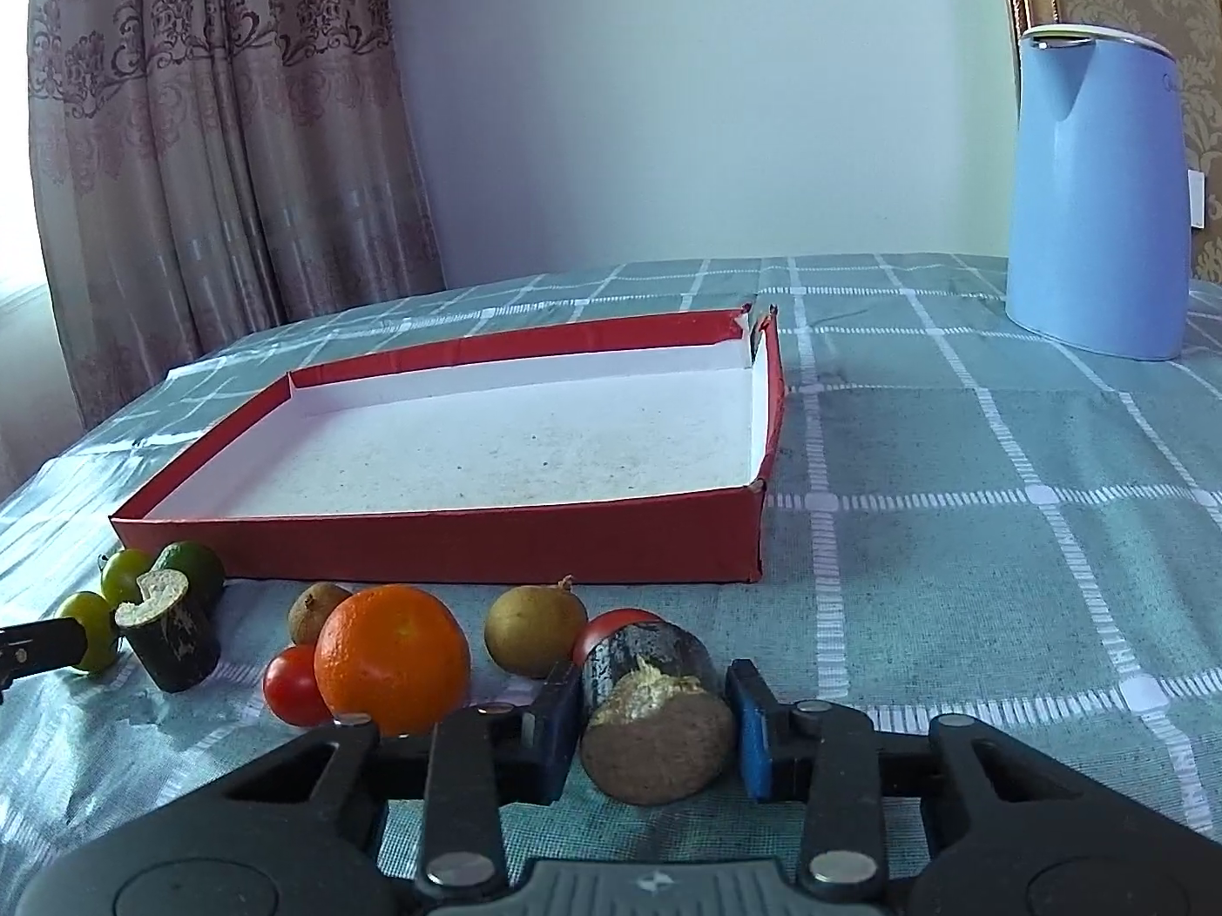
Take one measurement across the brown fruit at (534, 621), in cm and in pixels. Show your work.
Actual span ≈ 2.8 cm
Endpoints: (510, 673), (552, 585)
Span in pixels = sqrt((552 - 510)^2 + (673 - 585)^2) = 98 px
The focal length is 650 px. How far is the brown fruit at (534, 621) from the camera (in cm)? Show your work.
Distance = focal length * actual span / span in pixels = 650 * 2.8 / 98 = 18.6 cm
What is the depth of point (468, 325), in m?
0.548
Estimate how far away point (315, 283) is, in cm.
107.2
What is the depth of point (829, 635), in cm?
18.6
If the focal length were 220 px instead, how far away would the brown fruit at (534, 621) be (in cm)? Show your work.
Distance = focal length * actual span / span in pixels = 220 * 2.8 / 98 = 6.3 cm
